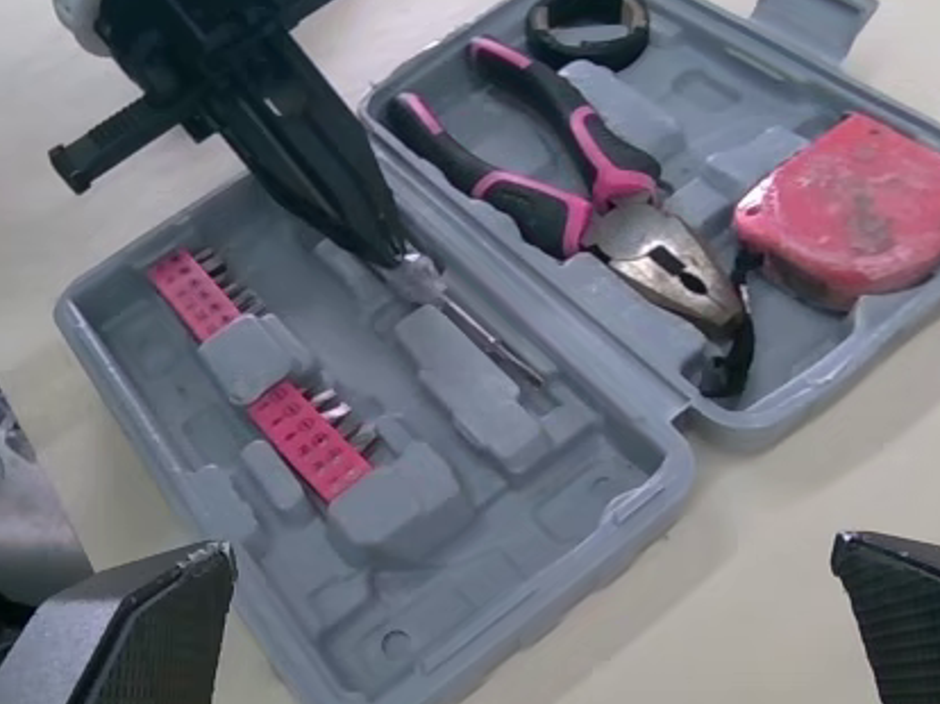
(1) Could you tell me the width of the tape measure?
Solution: Close to 59 millimeters.
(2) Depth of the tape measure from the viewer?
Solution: Looks like 263 millimeters.
